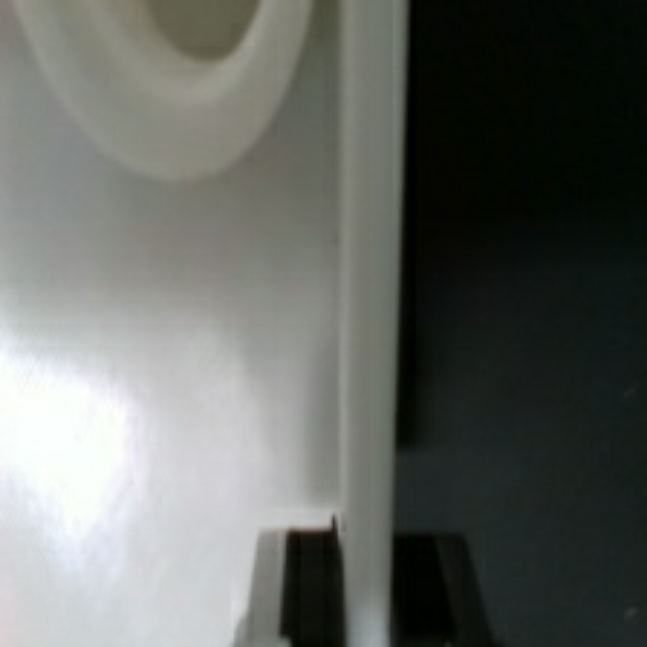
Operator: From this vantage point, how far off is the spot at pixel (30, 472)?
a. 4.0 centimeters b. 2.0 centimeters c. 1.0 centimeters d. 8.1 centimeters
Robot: d. 8.1 centimeters
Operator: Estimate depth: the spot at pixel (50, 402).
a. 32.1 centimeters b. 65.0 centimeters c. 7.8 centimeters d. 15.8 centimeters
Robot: c. 7.8 centimeters
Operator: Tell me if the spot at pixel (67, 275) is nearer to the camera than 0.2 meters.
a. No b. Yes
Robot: b. Yes
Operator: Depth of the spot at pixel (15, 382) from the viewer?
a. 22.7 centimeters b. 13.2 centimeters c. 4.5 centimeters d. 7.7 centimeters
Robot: d. 7.7 centimeters
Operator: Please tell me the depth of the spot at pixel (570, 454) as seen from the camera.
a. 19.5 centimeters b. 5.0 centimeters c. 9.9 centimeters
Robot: c. 9.9 centimeters
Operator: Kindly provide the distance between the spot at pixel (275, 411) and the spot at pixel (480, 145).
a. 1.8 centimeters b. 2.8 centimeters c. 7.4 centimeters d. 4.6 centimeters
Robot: d. 4.6 centimeters
